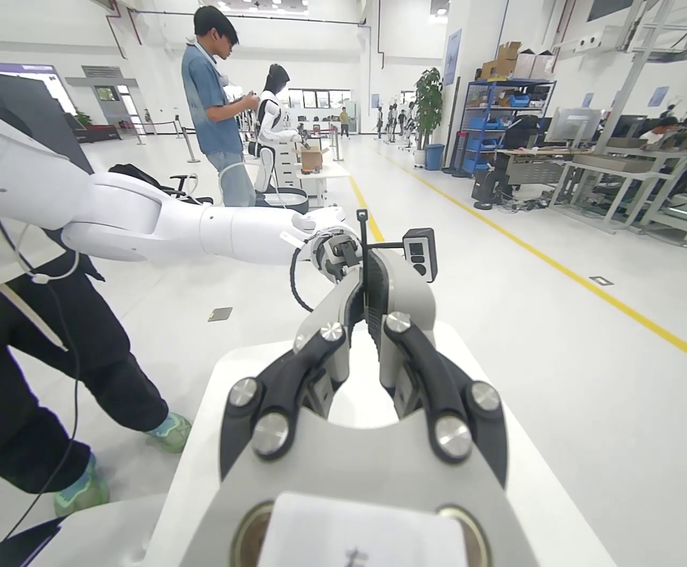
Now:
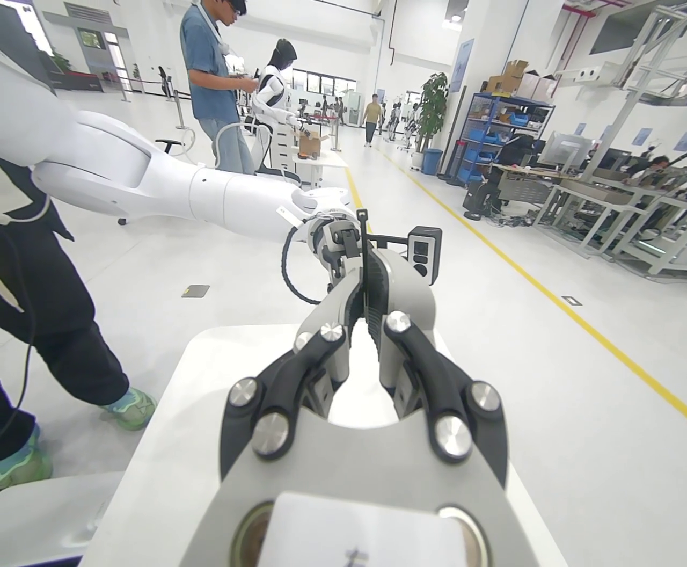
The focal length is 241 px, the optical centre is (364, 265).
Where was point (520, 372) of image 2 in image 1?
[553, 362]
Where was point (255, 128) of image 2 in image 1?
[259, 151]
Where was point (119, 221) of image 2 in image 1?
[146, 256]
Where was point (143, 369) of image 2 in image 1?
[180, 394]
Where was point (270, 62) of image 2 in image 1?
[265, 88]
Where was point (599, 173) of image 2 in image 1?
[613, 143]
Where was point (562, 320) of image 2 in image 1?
[593, 303]
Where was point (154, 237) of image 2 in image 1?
[178, 267]
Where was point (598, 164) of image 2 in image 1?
[612, 133]
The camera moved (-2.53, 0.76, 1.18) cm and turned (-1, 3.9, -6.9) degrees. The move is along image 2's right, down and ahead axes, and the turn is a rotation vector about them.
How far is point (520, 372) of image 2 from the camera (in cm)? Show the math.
In image 1: (553, 362)
Lens distortion: small
Corrected for the turn = (553, 362) rotated by (1, -3.9, 6.9) degrees = (515, 373)
Disparity in x = 515 - 520 = -5 px, too small to triangulate
Depth by eye ~ 139.2 cm
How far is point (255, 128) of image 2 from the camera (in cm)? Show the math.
In image 1: (259, 151)
Lens distortion: small
Corrected for the turn = (259, 151) rotated by (1, -3.9, 6.9) degrees = (253, 129)
Disparity in x = 253 - 255 = -2 px, too small to triangulate
Depth by eye ~ 243.9 cm
